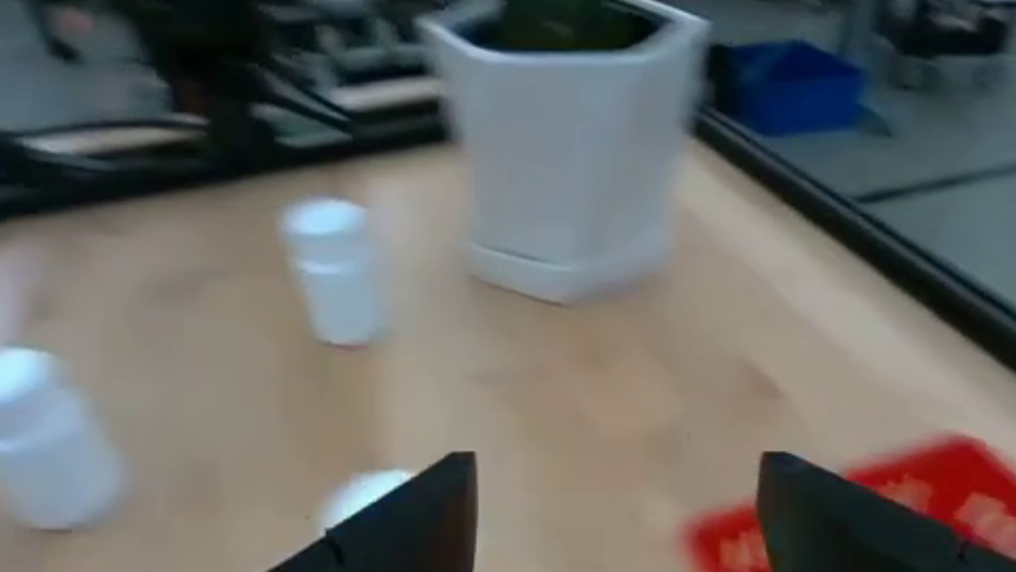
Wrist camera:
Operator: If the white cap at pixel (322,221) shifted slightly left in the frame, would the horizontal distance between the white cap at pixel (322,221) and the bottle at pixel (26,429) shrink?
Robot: Yes
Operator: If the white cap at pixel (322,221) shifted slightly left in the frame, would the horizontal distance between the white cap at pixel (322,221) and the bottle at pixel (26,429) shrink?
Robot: Yes
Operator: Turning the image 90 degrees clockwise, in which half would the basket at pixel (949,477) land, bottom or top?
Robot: Bottom
